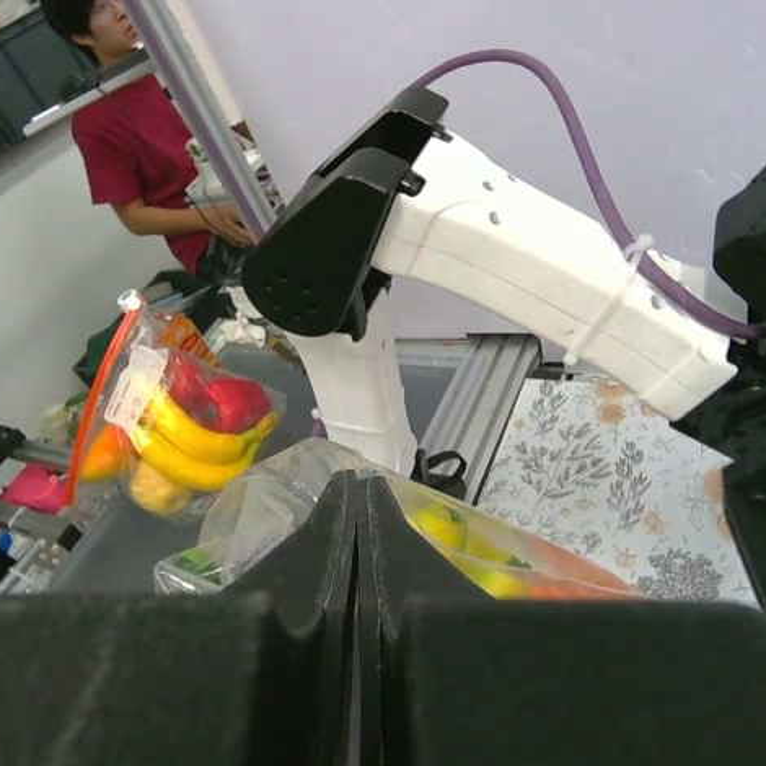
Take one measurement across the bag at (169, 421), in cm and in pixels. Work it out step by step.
Physical span ~ 21.2 cm
Edges: (89, 394), (257, 451)
Span in the image = sqrt((257 - 89)**2 + (451 - 394)**2) = 177 px
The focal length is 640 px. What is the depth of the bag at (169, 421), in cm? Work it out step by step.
Depth = focal length * physical span / span in the image = 640 * 21.2 / 177 = 76.7 cm
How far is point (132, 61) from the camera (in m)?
0.807
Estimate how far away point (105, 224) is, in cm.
237.2
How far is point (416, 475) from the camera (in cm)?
56.2
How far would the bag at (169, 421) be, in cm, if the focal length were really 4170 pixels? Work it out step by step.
Depth = focal length * physical span / span in the image = 4170 * 21.2 / 177 = 499.5 cm
